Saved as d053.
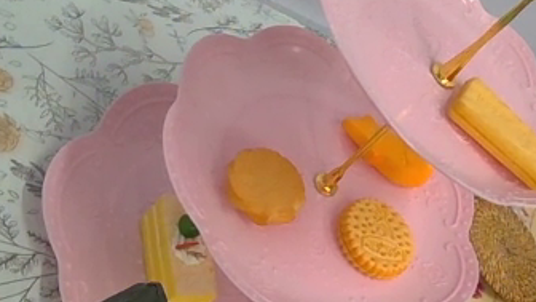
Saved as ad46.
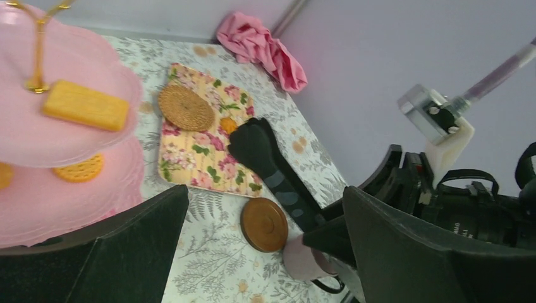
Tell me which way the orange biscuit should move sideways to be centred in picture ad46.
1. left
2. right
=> 2.
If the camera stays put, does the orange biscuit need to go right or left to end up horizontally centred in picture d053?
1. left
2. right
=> 1.
